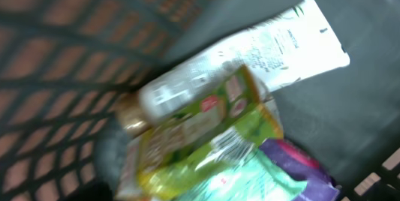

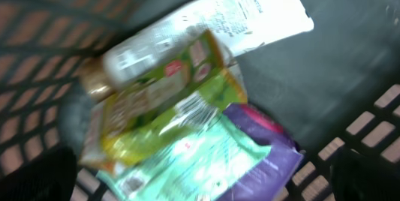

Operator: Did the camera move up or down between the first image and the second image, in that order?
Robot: down
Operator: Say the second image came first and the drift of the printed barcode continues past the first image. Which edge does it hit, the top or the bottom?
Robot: the bottom
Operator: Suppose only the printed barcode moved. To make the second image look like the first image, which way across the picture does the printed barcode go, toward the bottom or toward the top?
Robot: toward the bottom
